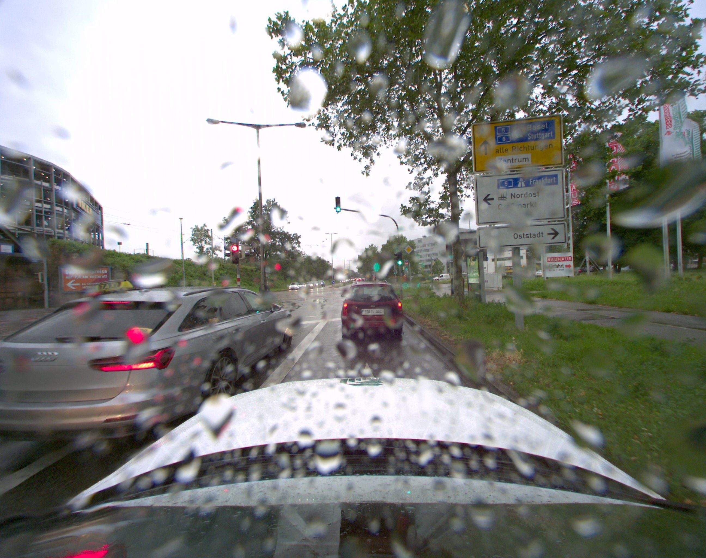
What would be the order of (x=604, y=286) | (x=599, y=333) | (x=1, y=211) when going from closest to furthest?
(x=599, y=333) → (x=604, y=286) → (x=1, y=211)

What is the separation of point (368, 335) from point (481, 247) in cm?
337

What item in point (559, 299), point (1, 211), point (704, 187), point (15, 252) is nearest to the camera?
point (559, 299)

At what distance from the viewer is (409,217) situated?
10.2 m

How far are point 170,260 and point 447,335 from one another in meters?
50.5

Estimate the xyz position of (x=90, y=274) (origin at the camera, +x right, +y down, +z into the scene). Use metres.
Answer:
(-29.19, -0.29, 28.86)

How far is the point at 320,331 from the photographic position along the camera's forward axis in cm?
789

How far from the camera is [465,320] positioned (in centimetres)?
752

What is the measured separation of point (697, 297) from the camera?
9756 mm

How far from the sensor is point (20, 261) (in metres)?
27.2

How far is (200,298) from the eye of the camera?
3201 millimetres

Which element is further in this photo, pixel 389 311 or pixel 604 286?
pixel 604 286

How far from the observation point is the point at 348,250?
21.3 ft

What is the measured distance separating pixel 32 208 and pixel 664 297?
89181 mm

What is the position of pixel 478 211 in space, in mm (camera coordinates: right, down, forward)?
(2821, -1515, 6175)

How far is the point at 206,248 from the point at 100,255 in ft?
51.6

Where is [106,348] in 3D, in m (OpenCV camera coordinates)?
(-2.15, 0.60, 2.26)

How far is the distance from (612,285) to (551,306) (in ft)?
22.2

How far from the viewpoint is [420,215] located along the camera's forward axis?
1021cm

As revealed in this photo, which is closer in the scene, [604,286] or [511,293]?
[604,286]

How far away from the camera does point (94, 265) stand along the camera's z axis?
29241mm

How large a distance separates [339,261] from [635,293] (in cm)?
1252

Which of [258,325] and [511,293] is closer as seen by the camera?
[258,325]
